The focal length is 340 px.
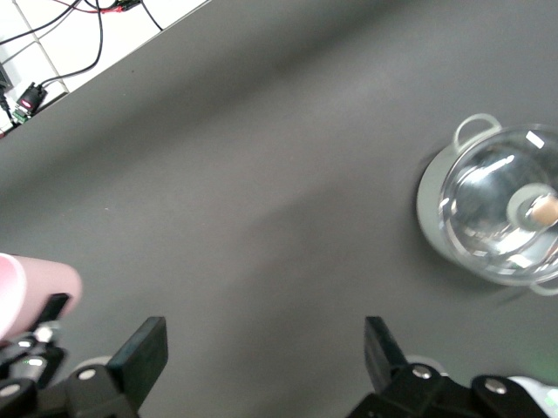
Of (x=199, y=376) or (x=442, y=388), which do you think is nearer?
(x=442, y=388)

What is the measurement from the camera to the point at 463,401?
0.098m

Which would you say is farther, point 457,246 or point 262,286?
point 262,286

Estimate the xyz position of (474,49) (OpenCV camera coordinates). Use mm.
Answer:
(353, -294, 610)

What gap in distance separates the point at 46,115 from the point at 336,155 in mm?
606

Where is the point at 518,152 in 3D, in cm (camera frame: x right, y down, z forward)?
(39.2, -9.5, 55.4)

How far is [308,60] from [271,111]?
117 mm

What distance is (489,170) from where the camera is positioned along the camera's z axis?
59.6cm

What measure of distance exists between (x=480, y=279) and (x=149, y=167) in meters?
0.694

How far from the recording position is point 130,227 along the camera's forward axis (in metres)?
0.707

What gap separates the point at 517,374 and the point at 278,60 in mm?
775

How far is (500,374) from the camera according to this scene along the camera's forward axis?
2.185ft

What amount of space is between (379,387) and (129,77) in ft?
2.393

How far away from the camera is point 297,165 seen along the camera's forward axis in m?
0.661

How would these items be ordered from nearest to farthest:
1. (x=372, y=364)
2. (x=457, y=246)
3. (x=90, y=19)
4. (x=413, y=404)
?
1. (x=413, y=404)
2. (x=372, y=364)
3. (x=457, y=246)
4. (x=90, y=19)

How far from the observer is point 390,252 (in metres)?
0.660

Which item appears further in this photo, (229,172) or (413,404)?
(229,172)

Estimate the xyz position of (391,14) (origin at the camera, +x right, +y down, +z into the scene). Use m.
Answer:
(0.204, -0.362, 0.617)

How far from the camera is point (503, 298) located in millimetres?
649

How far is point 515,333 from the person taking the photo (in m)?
0.654

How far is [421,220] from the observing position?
610 mm

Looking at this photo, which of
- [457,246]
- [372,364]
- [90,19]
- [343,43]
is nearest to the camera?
[372,364]

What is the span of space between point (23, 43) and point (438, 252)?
0.943m
